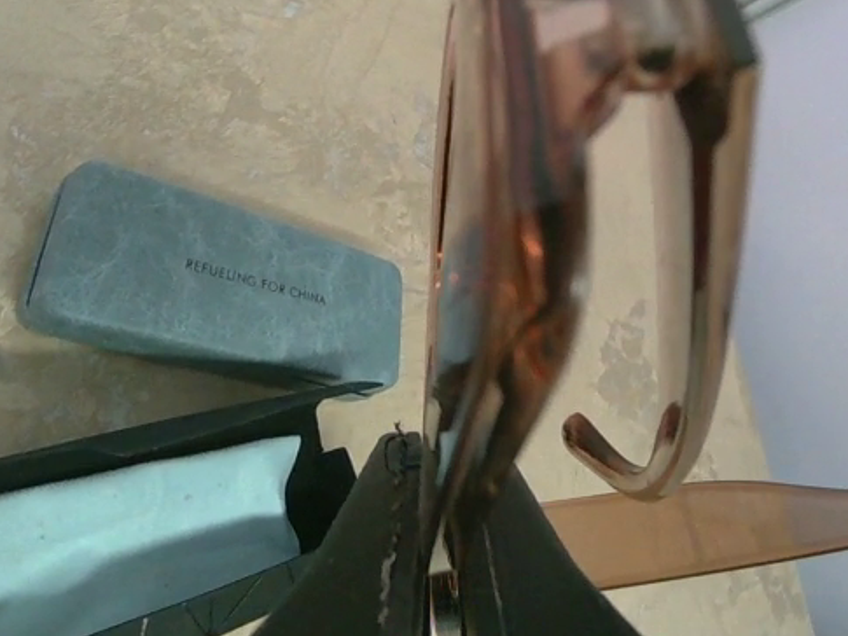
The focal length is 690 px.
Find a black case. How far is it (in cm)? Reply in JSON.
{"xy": [322, 476], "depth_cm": 30.3}
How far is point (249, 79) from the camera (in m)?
0.37
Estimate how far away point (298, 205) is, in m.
0.36
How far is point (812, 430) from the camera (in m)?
0.67
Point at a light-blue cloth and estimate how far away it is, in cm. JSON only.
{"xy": [42, 566], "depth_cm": 23.1}
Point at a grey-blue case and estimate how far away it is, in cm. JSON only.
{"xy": [152, 269], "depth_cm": 26.3}
